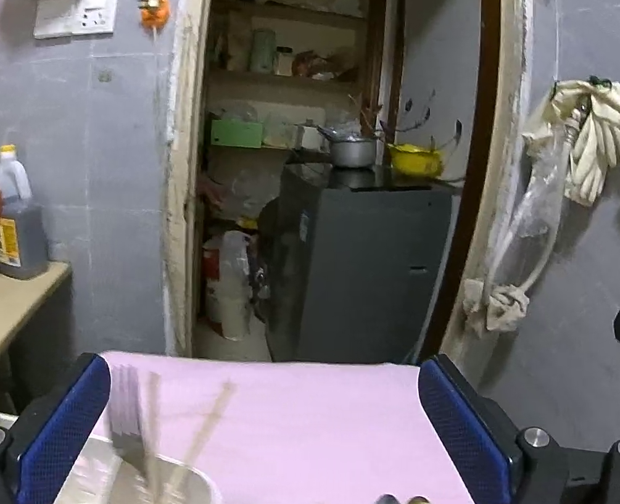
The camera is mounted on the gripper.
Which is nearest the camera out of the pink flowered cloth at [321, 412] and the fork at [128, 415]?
The fork is the nearer one.

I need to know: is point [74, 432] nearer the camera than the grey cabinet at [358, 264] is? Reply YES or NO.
YES.

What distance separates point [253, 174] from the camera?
The camera is 192.8 centimeters from point [253, 174].

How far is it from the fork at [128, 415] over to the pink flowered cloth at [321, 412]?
Roughly 27.4 centimeters.

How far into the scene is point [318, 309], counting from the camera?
Depth: 122.5 centimeters.

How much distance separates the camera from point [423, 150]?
124.9 centimeters.

